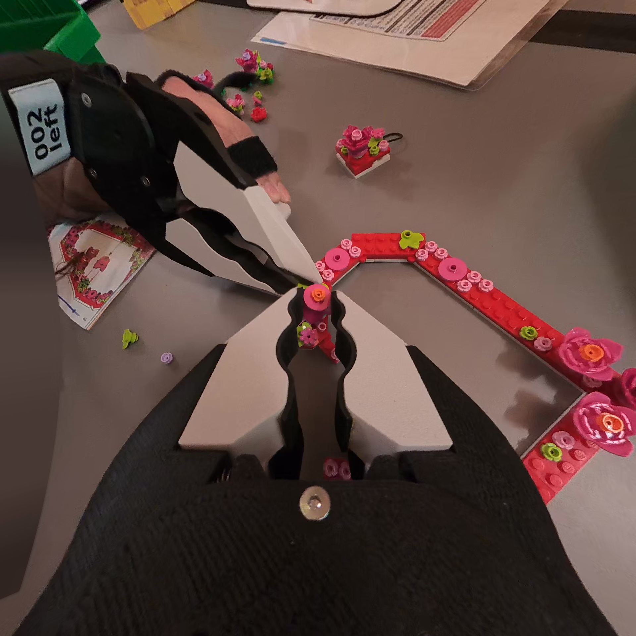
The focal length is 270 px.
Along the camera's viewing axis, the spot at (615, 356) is 113mm out.
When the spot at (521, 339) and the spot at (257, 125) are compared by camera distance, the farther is the spot at (257, 125).
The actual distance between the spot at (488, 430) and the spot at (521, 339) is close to 102mm.
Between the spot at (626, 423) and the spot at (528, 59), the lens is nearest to the spot at (626, 423).
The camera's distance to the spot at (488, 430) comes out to 67mm.
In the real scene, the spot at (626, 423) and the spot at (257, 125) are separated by 340mm, point to point.
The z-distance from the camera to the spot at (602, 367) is 113mm.
